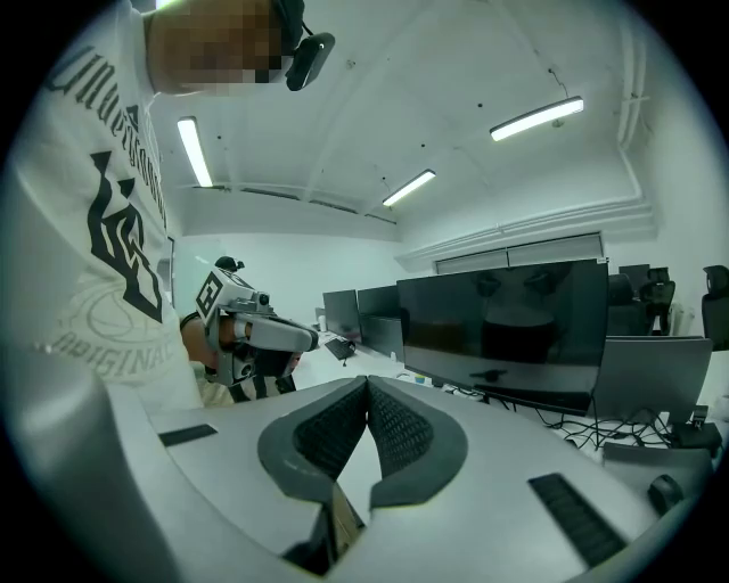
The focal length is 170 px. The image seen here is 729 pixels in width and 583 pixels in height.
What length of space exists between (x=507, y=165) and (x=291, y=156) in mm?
3904

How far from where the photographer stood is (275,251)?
3160 millimetres

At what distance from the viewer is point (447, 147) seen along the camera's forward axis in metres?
2.195

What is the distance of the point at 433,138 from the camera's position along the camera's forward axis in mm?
2087

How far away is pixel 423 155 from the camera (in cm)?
249.4

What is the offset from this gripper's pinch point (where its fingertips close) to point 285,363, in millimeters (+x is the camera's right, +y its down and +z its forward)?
(-110, 49, 116)

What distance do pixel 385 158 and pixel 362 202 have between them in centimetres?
149.5

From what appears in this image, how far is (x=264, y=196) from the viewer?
319.1 cm

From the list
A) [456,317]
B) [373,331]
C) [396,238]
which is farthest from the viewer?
[396,238]

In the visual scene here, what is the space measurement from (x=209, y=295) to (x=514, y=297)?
598 mm

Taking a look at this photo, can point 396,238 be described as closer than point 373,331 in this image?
No

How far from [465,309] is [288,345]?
1.506 feet

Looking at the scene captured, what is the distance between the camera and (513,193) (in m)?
2.257

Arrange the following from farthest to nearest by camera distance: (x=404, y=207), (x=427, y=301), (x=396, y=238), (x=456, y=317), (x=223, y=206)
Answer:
(x=396, y=238) → (x=404, y=207) → (x=223, y=206) → (x=427, y=301) → (x=456, y=317)

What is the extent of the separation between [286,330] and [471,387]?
0.548 meters

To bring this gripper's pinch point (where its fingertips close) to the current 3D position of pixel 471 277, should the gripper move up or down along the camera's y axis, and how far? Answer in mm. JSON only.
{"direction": "up", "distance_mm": 95}

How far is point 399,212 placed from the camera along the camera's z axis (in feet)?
15.157

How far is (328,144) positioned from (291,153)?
0.779 m

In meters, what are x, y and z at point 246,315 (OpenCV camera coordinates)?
(-0.155, 0.030, 0.194)

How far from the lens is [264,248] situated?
10.065ft

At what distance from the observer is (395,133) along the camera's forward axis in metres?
2.067

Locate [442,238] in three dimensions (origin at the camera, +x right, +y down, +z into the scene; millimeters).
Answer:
(1750, -1248, 3698)

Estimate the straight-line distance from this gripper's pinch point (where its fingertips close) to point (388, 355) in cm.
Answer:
105.0

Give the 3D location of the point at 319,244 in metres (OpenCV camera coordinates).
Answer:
(-1.043, -1.063, 3.643)

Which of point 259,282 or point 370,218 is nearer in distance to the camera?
point 259,282

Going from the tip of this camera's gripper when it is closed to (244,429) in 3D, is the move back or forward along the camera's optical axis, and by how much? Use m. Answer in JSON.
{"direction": "back", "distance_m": 0.066}

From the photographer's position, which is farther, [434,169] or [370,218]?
[370,218]
